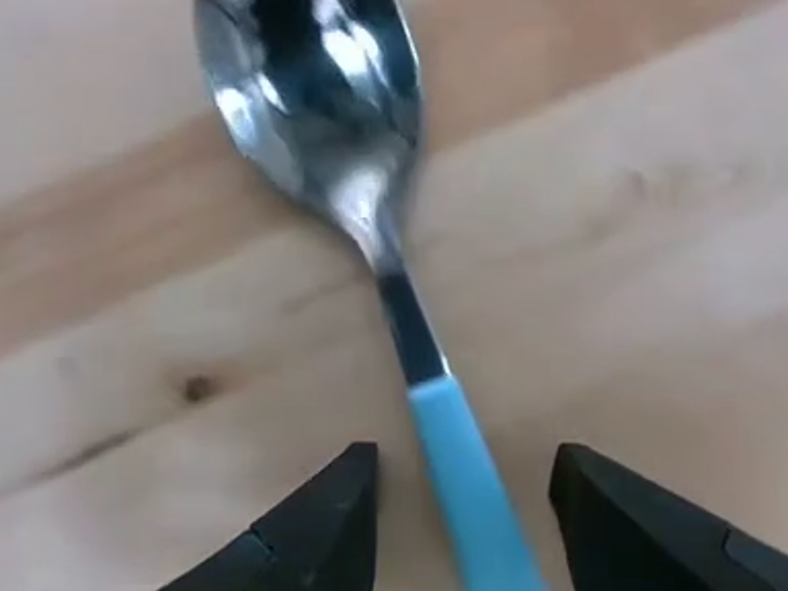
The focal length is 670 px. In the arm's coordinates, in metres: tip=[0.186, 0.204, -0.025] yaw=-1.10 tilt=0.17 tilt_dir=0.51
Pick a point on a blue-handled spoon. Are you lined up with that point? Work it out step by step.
Blue-handled spoon: at (368, 214)
Where the gripper would land: (476, 478)
Offset right in the picture ≈ -0.015 m
Offset up in the picture ≈ 0.041 m
Picture right, in the arm's axes = (cos(yaw), sin(yaw)) = (cos(-1.10), sin(-1.10)) = (0.454, -0.891)
Picture up, in the arm's axes = (-sin(yaw), cos(yaw)) = (0.891, 0.454)
Move = offset right × picture right + offset up × picture up = -0.015 × (0.454, -0.891) + 0.041 × (0.891, 0.454) = (0.030, 0.032) m
New position = tip + move = (0.186, 0.204) + (0.030, 0.032) = (0.216, 0.236) m
Distance to move = √(0.030² + 0.032²) = 0.044 m
Lined up (within 0.02 m)? 0.044 ≥ 0.02, so no
